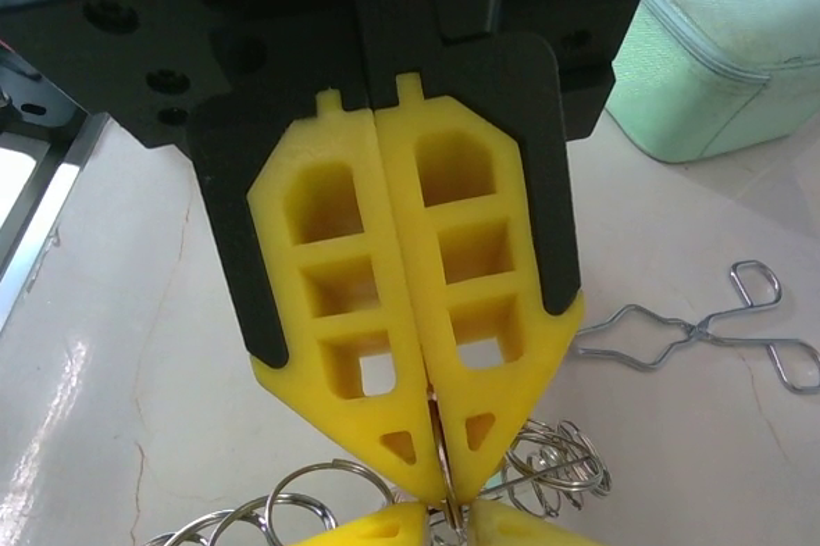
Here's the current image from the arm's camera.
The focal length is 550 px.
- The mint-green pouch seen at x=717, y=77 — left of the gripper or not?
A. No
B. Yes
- A
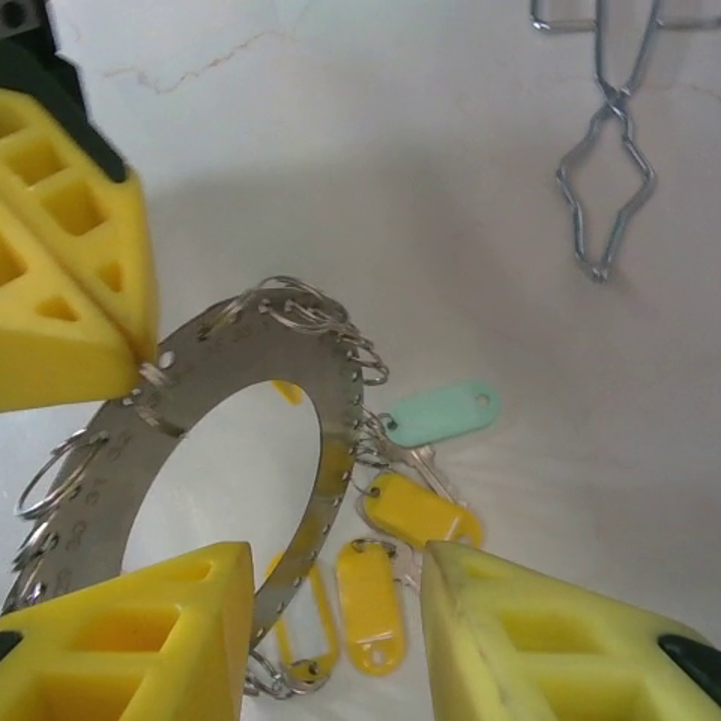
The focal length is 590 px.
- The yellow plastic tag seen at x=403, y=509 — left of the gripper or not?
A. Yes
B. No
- B
